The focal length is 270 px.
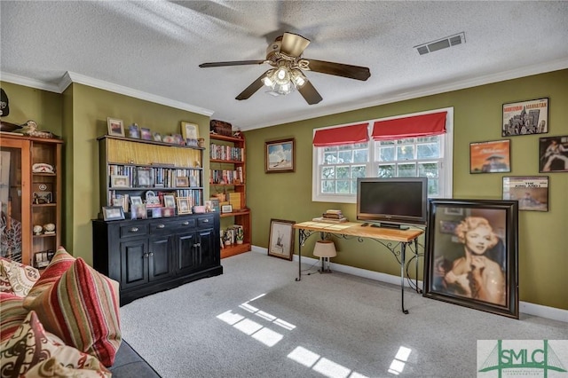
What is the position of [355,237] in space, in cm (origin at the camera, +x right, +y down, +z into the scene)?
(103, 70, 387)

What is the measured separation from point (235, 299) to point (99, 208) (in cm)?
190

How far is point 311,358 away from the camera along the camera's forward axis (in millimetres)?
1997

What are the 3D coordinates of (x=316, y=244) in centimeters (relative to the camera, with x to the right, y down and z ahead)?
(48, 81, 395)

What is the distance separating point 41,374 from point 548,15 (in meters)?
3.18

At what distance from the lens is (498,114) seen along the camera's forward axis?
9.37 ft

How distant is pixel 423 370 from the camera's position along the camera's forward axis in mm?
1874

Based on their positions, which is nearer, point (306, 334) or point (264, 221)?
point (306, 334)

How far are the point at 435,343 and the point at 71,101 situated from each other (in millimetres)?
4267

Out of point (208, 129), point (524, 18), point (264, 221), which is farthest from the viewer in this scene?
point (264, 221)

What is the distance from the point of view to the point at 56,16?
1.87 m

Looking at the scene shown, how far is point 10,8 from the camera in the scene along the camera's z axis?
5.86ft

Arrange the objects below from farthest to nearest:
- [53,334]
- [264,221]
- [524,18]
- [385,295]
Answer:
[264,221], [385,295], [524,18], [53,334]

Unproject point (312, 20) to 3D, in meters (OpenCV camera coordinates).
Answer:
(0.20, -1.19, 1.90)

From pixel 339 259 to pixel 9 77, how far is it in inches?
177

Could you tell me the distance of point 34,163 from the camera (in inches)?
116

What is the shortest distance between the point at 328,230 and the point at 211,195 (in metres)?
2.48

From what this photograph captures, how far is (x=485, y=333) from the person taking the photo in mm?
2330

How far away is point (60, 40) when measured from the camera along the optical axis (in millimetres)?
2172

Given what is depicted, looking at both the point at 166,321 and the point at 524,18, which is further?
the point at 166,321

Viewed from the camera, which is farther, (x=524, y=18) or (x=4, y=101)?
(x=4, y=101)

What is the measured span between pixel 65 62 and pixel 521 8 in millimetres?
3721

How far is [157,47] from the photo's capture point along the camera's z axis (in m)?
2.29
